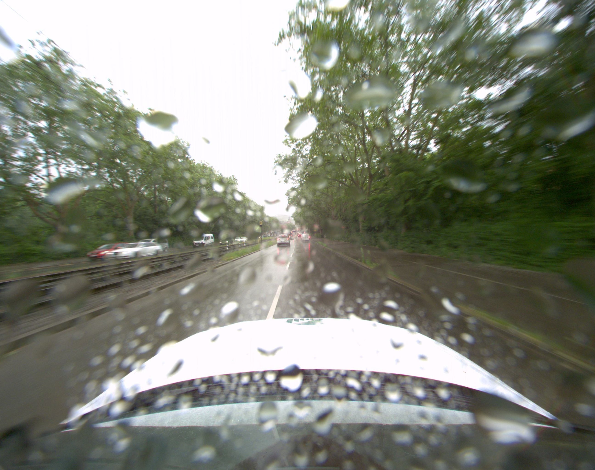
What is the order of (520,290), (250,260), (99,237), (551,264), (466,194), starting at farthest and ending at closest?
(99,237) > (250,260) > (466,194) > (551,264) > (520,290)

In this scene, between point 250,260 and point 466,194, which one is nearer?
point 466,194

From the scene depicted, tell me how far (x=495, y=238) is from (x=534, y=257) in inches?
61.1

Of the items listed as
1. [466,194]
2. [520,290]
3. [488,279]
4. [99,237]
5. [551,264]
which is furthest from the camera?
[99,237]

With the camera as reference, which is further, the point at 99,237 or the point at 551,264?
the point at 99,237

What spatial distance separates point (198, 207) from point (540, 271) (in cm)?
5919

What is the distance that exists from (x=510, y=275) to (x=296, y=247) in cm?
1900

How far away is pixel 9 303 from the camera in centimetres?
548

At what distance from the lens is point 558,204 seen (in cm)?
741

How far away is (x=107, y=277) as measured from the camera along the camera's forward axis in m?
8.45

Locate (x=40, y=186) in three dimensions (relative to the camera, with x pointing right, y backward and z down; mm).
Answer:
(-26404, -22472, -4760)

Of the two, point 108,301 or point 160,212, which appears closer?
point 108,301

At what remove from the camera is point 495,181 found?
820cm

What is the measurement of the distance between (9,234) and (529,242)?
32647mm

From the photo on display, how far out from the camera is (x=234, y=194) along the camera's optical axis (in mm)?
67936

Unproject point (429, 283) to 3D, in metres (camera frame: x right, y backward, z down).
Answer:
(3.54, -6.17, 1.38)

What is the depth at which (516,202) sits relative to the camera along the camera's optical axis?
8593 mm

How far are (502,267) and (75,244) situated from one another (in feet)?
112

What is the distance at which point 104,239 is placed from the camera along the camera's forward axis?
88.4ft

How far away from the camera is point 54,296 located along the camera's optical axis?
20.5 ft

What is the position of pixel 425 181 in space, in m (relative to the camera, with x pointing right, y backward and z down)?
(6.73, -12.07, -2.81)

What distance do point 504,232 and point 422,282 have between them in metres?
4.51

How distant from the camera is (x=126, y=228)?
1398 inches
